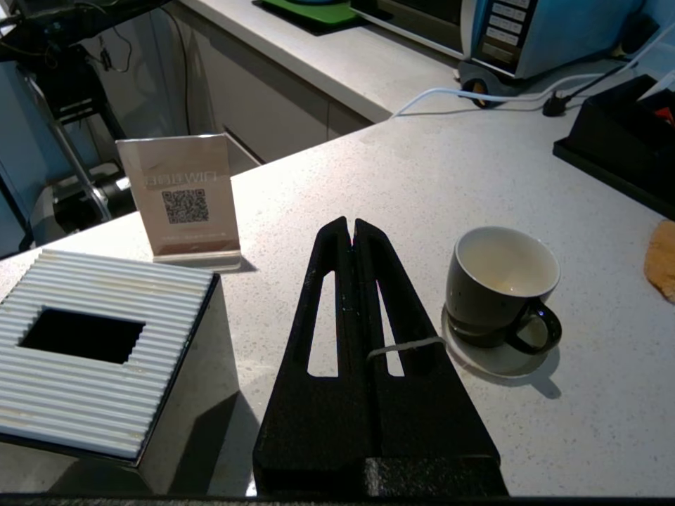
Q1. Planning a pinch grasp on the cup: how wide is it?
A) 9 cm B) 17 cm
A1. A)

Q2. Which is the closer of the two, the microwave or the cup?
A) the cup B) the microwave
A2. A)

